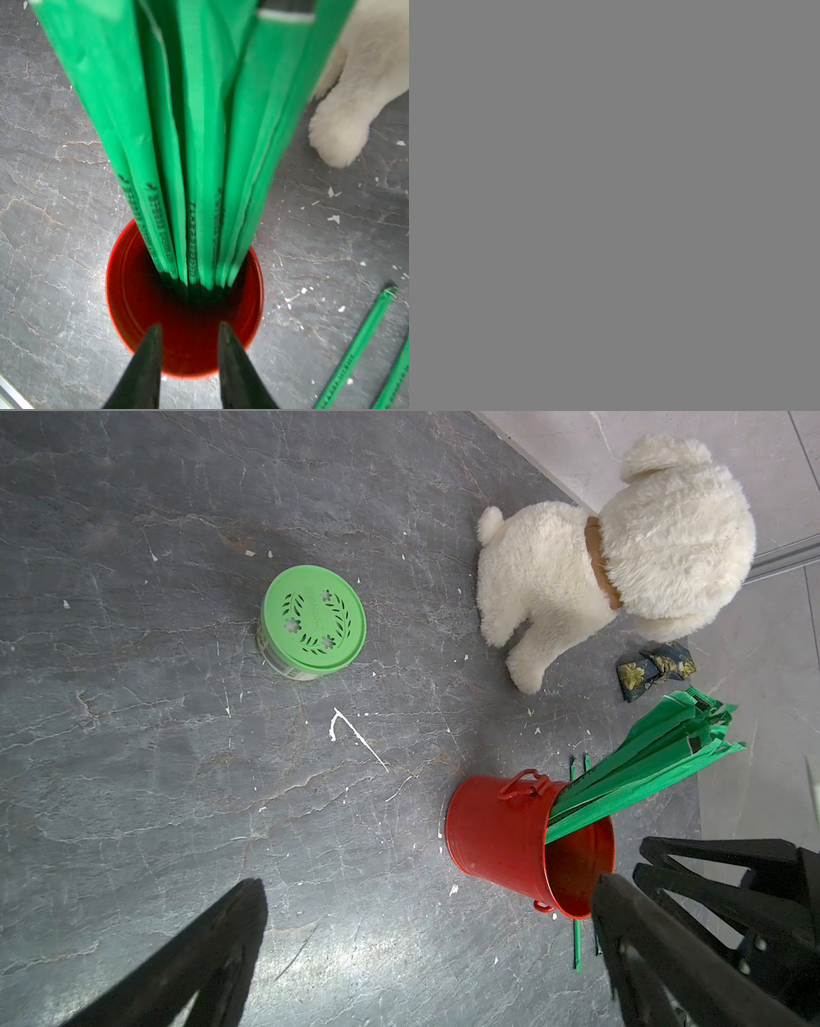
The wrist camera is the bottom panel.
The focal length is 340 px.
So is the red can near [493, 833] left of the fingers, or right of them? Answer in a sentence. From the hand's current position, the red can near [493, 833] is to the right.
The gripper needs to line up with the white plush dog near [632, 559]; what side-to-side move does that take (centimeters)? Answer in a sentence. The side offset from the fingertips to the white plush dog near [632, 559] works out to 16.8 centimeters to the right.
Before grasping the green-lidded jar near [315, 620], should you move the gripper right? No.
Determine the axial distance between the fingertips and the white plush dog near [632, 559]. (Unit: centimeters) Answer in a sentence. Looking down the gripper's axis, the fingertips are behind the white plush dog near [632, 559] by 24.5 centimeters.
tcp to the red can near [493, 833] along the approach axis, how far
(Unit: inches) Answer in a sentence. In the gripper's forward direction, the gap from the tips to the red can near [493, 833] measures 5.5 inches.
